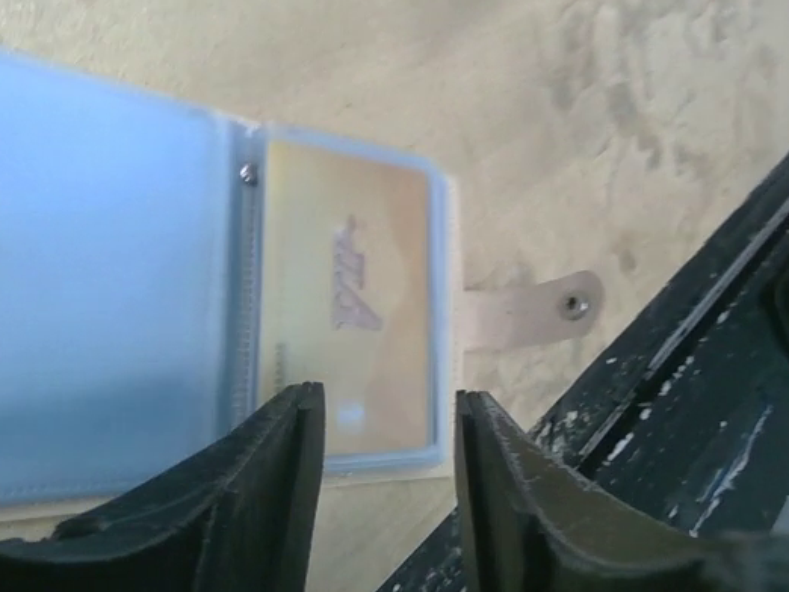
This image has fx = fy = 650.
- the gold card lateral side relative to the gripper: left
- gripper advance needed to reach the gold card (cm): 4
